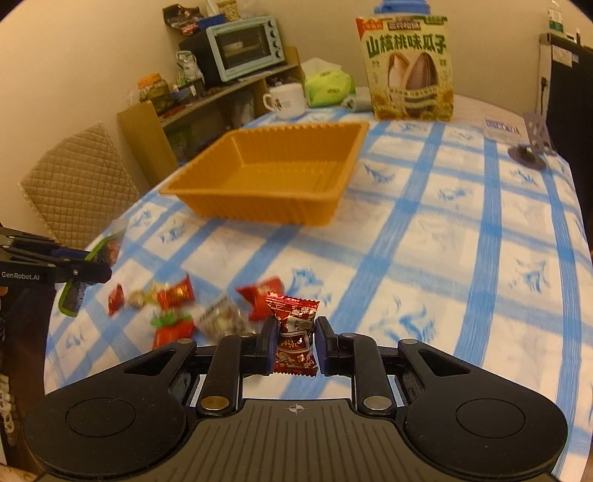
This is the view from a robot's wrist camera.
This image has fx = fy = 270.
Range to the checked tablecloth seen at (463, 230)?
Options: 0.289 m | 0.547 m | 0.152 m | 0.080 m
=> 0.289 m
camera to the point at (491, 216) distance pls
Options: 0.624 m | 0.428 m | 0.293 m | 0.910 m
=> 0.293 m
How much farther away does the point at (122, 266) sit than the red candy seen at (295, 336)?
Options: 0.873 m | 0.244 m | 0.461 m | 0.129 m
=> 0.244 m
Is the point at (270, 65) further away from the camera than the point at (460, 350)?
Options: Yes | No
=> Yes
Could you work out the distance between the checked tablecloth seen at (463, 230) and the red candy seen at (295, 336)?
Options: 0.090 m | 0.264 m | 0.154 m
=> 0.264 m
Which is nearer in depth, the point at (504, 265) or the point at (140, 241)?
Options: the point at (504, 265) | the point at (140, 241)
=> the point at (504, 265)
Taking depth into account, what's the distance between the point at (504, 265) and the point at (460, 350)?
Options: 0.173 m | 0.084 m | 0.121 m
=> 0.121 m
